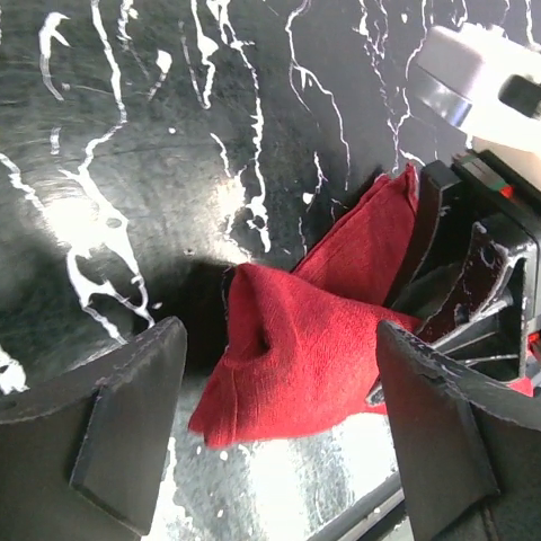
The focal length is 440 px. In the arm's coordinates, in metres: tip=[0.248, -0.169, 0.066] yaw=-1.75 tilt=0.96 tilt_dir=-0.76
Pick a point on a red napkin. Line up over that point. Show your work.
Red napkin: at (295, 371)
Where the gripper would land: (224, 312)
Error right in the image ≈ 0.011 m
Error up in the image ≈ -0.018 m
Image right, in the arm's axes = (cos(yaw), sin(yaw)) = (cos(-1.75), sin(-1.75)) = (-0.178, -0.984)
Image up, in the arm's axes = (-sin(yaw), cos(yaw)) = (0.984, -0.178)
Move = error right * image right + error up * image up = 0.011 * (-0.178, -0.984) + (-0.018) * (0.984, -0.178) = (-0.020, -0.008) m
New position = tip + move = (0.248, -0.169) + (-0.020, -0.008) = (0.228, -0.177) m
Length of the move = sqrt((-0.020)^2 + (-0.008)^2) = 0.022 m
Lined up to begin with (within 0.02 m)? 0.022 >= 0.02, so no
